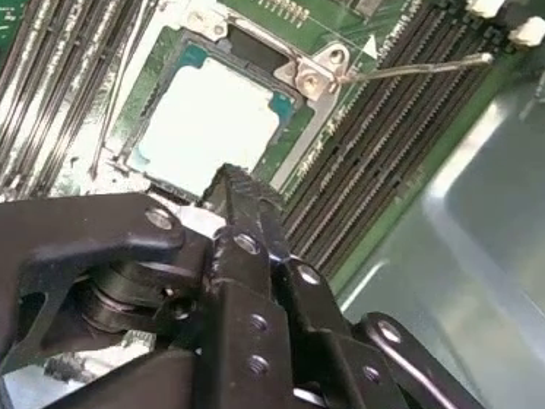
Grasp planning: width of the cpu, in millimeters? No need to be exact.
43
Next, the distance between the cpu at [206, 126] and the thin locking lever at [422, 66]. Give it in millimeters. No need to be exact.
83
